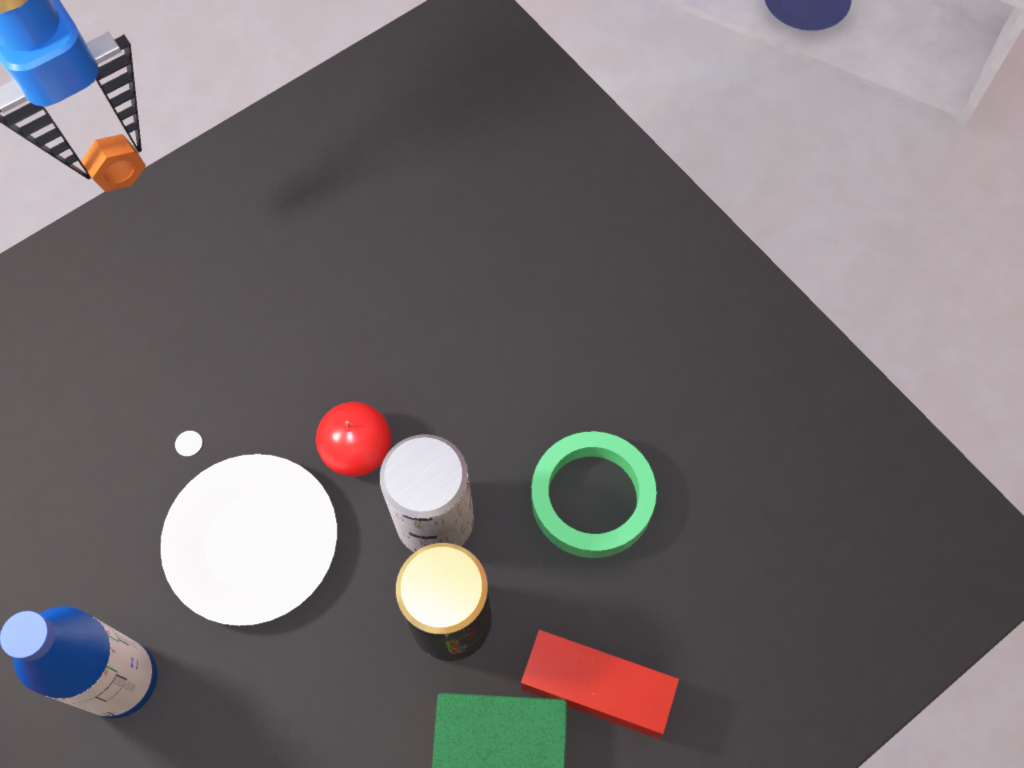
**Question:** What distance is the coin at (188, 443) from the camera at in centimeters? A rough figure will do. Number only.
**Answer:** 98

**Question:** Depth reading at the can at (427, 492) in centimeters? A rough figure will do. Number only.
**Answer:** 83

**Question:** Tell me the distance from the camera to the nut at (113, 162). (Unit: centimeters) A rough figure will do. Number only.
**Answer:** 87

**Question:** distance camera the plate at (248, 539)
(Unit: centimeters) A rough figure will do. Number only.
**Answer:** 94

